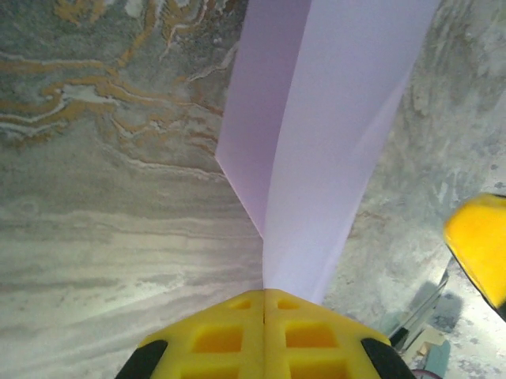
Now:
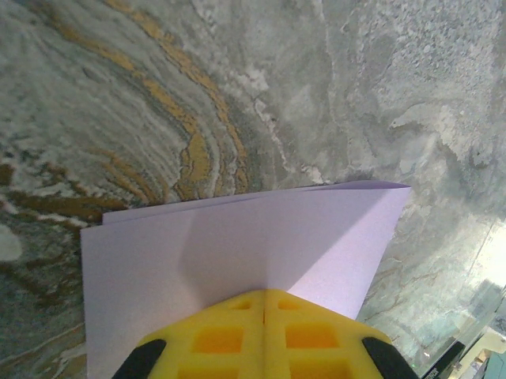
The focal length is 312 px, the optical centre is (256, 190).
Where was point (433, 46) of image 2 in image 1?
out of view
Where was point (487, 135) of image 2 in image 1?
[424, 82]
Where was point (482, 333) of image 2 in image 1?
[423, 328]
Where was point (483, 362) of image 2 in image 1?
[424, 355]
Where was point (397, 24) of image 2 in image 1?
out of view
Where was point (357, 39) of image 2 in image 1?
out of view
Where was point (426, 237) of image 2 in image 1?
[377, 167]
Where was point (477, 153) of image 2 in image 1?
[417, 97]
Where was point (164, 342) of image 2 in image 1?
on the gripper
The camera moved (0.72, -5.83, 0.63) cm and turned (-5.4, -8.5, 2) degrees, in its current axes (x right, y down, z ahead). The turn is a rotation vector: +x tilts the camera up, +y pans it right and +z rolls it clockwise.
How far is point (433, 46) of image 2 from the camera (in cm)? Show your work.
In image 1: out of view, so can't triangulate
Depth by eye ≈ 9.5 cm
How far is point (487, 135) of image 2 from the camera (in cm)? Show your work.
In image 1: (424, 82)
Lens distortion: small
Corrected for the turn = (424, 82) rotated by (5.4, 8.5, -2) degrees = (493, 27)
Disparity in y = 27 - 135 = -108 px
Pixels from centre = 27 - 190 = -163 px
Depth = (focal length * move down - pixels from centre * move ahead) / disparity = (312 * (-5.83) - (-163) * 0.63) / (-108) = (-1818.96 - (-102.69)) / (-108) = -1716.27 / (-108) = 15.9 cm
